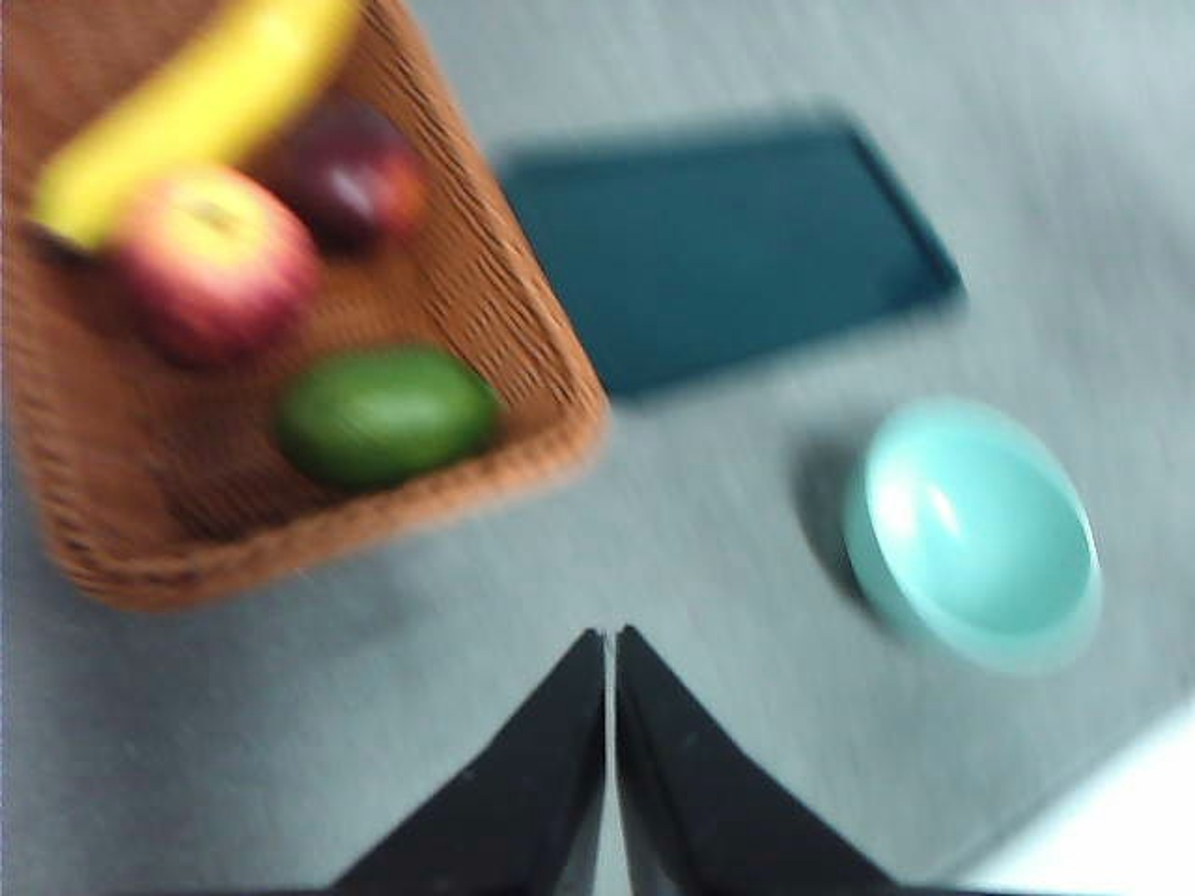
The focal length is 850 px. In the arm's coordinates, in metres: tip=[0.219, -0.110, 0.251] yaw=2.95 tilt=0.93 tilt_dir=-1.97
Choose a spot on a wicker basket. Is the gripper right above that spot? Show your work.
Wicker basket: pixel (534, 299)
Going straight down, the gripper lands at: (454, 842)
Gap right in the picture ≈ 0.007 m
Gap up in the picture ≈ 0.203 m
Picture right, in the arm's axes = (cos(yaw), sin(yaw)) = (cos(2.95), sin(2.95)) = (-0.982, 0.190)
Picture up, in the arm's axes = (-sin(yaw), cos(yaw)) = (-0.190, -0.982)
Move = gap right × picture right + gap up × picture up = 0.007 × (-0.982, 0.190) + 0.203 × (-0.190, -0.982) = (-0.045, -0.198) m
New position = tip + move = (0.219, -0.110) + (-0.045, -0.198) = (0.174, -0.308) m
Length of the move = √((-0.045)² + (-0.198)²) = 0.203 m
Lined up (within 0.02 m)? 0.203 ≥ 0.02, so no
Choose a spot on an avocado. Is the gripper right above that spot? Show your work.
Avocado: pixel (385, 413)
Going straight down, the gripper lands at: (454, 842)
Gap right in the picture ≈ -0.045 m
Gap up in the picture ≈ 0.139 m
Picture right, in the arm's axes = (cos(yaw), sin(yaw)) = (cos(2.95), sin(2.95)) = (-0.982, 0.190)
Picture up, in the arm's axes = (-sin(yaw), cos(yaw)) = (-0.190, -0.982)
Move = gap right × picture right + gap up × picture up = -0.045 × (-0.982, 0.190) + 0.139 × (-0.190, -0.982) = (0.018, -0.145) m
New position = tip + move = (0.219, -0.110) + (0.018, -0.145) = (0.237, -0.255) m
Length of the move = √(0.018² + (-0.145)²) = 0.146 m
Lined up (within 0.02 m)? 0.146 ≥ 0.02, so no
